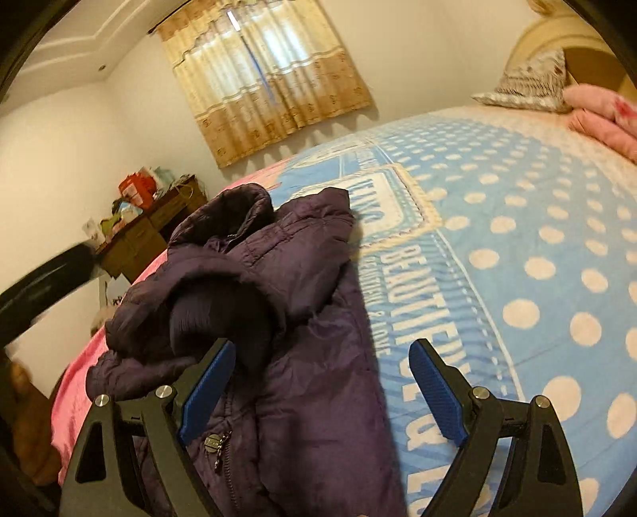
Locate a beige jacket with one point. I can't find the beige jacket in this picture.
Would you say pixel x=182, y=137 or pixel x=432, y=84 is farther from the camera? Pixel x=182, y=137 is deeper.
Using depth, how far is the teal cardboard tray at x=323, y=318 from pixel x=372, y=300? The camera can't see the teal cardboard tray from here.
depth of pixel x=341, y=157 Around 712 mm.
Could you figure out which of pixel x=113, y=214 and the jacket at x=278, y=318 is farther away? The more distant is pixel x=113, y=214.
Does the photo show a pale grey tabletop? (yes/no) No
